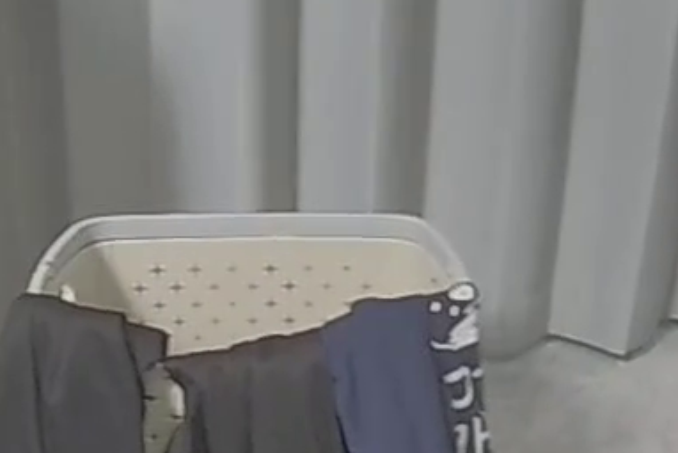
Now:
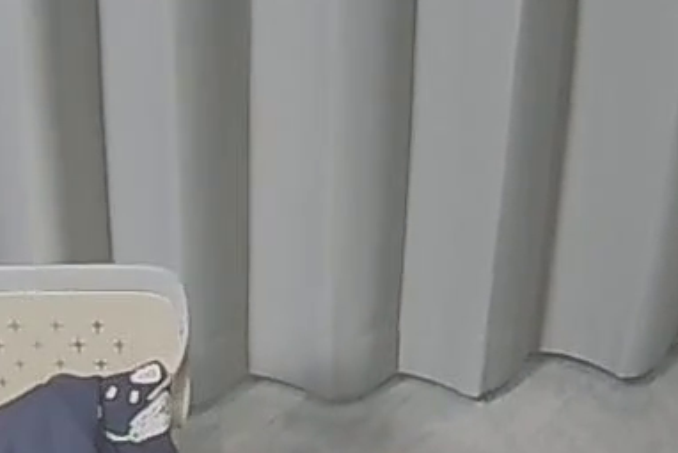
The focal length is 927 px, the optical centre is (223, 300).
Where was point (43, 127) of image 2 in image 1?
[253, 97]
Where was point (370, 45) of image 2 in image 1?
[545, 33]
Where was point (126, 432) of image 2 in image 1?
[447, 341]
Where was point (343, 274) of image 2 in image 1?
[511, 240]
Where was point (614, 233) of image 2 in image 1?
out of view
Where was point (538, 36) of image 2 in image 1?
out of view
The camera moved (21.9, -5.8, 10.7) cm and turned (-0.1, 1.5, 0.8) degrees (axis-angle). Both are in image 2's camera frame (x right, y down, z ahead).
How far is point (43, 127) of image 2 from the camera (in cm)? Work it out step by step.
In image 1: (253, 97)
Lens distortion: small
With the camera's turn undone = (253, 97) rotated by (0.1, -1.5, -0.8) degrees = (226, 95)
Parallax in x = 226 − 43 = 183 px
Pixels from centre = 226 − 223 = 3 px
Depth = (focal length × move right − pixels from centre × move ahead) ÷ parallax = (927 × 21.9 − 3 × 10.7) ÷ 183 = (20301.3 − 32.1) ÷ 183 = 20269.2 ÷ 183 = 110.8 cm
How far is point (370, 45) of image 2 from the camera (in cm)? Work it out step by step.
In image 1: (545, 33)
Lens distortion: too large to triangulate
Estimated depth ≈ 108.4 cm
